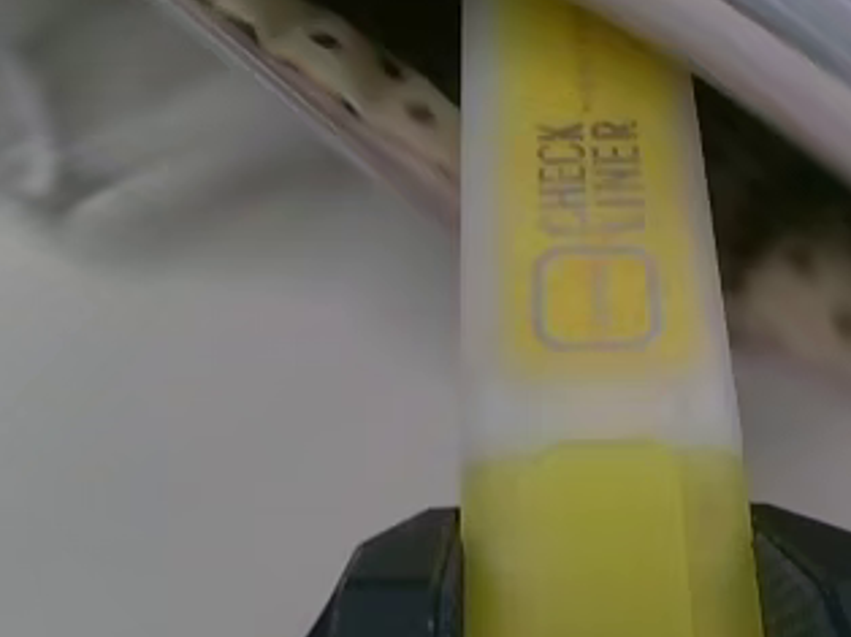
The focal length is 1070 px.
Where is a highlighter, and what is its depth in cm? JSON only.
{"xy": [600, 603], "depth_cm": 8.6}
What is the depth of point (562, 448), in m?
0.092
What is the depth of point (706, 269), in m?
0.102
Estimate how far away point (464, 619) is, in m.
0.086
